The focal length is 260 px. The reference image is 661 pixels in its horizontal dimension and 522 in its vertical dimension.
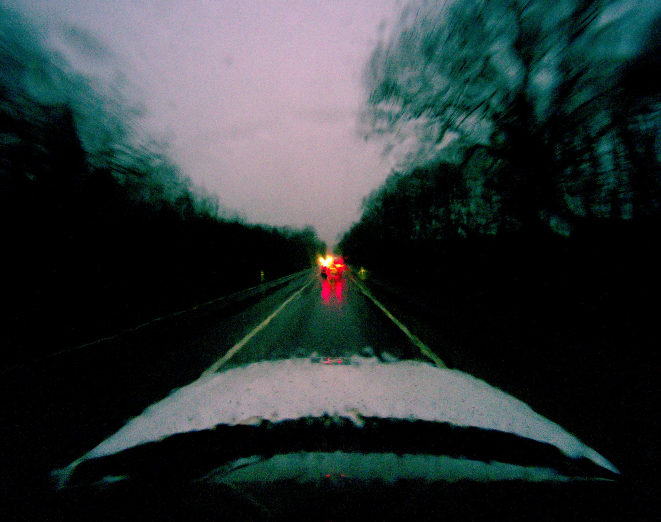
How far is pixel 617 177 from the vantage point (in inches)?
430

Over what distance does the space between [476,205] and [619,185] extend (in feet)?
24.1

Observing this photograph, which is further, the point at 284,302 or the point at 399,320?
the point at 284,302

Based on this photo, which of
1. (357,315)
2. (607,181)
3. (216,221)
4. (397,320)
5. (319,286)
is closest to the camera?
(397,320)

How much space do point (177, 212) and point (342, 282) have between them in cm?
1765

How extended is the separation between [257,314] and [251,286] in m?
11.2

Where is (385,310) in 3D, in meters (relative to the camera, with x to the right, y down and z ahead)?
(1.65, 1.48, 7.83)

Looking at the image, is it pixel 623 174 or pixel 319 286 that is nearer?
pixel 623 174

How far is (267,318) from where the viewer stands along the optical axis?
22.6ft

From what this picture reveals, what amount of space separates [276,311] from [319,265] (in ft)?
48.8

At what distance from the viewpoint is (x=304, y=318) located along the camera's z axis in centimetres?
698

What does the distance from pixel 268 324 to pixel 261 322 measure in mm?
231

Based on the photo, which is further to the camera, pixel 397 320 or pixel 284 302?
pixel 284 302

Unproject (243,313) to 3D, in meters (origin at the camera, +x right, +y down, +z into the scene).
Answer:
(-2.68, 1.62, 8.01)

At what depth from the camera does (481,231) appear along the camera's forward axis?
55.5 feet

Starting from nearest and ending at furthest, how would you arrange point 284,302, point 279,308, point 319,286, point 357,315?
point 357,315 < point 279,308 < point 284,302 < point 319,286

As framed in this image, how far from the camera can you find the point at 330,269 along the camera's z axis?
22810 mm

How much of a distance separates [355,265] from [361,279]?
1.20 metres

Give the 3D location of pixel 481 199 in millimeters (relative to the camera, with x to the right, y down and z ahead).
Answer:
(9276, -3716, 15902)

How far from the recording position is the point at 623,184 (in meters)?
10.3

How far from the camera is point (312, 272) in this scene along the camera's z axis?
901 inches

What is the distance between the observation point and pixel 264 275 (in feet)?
69.7

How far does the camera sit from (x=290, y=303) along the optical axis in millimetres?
10007
